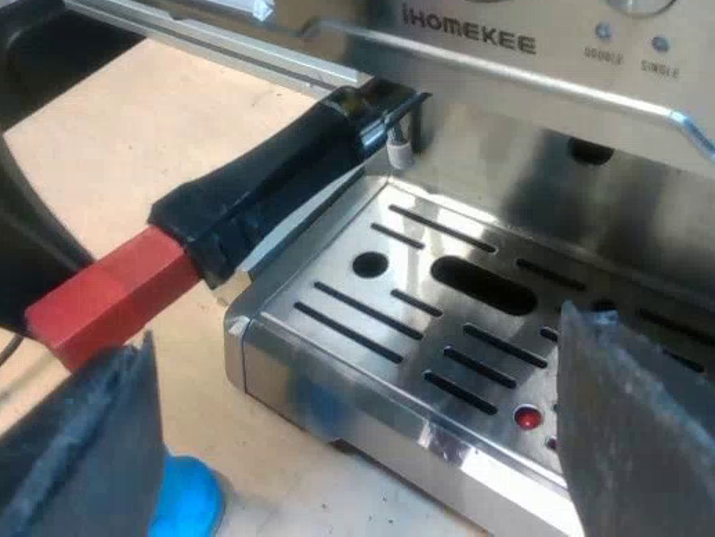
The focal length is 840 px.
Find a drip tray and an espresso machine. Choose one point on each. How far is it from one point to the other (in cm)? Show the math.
Drip tray: at (400, 332), depth ≈ 39.4 cm
Espresso machine: at (581, 18), depth ≈ 18.8 cm
Offset in the image plane ≈ 10.1 cm
Depth offset = 39.4 - 18.8 = 20.6 cm
Total distance = sqrt(offset in the image plane^2 + depth offset^2) = sqrt(10.1^2 + 20.6^2) = 22.9 cm
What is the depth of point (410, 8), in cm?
22.0
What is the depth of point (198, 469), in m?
0.397
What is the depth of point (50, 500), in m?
0.076
